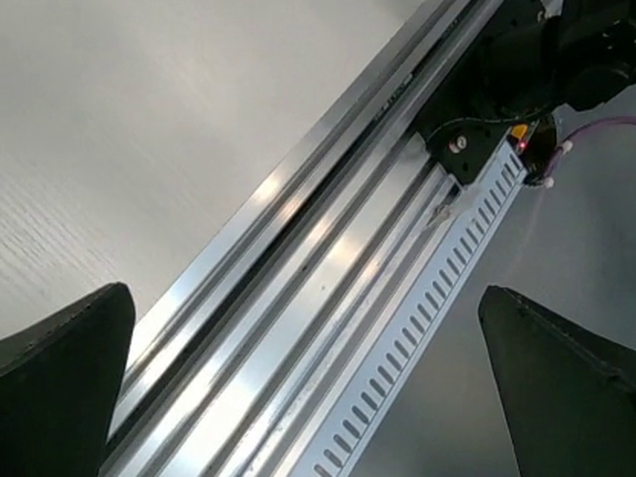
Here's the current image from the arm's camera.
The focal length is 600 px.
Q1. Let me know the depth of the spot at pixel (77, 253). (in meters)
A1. roughly 0.299m

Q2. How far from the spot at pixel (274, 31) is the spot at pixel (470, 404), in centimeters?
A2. roughly 30.6cm

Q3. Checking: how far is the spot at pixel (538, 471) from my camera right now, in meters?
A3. roughly 0.115m

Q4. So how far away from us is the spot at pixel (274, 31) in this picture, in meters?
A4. roughly 0.372m

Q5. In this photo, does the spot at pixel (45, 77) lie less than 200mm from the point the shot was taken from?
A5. no

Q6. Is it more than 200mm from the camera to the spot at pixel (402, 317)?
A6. yes

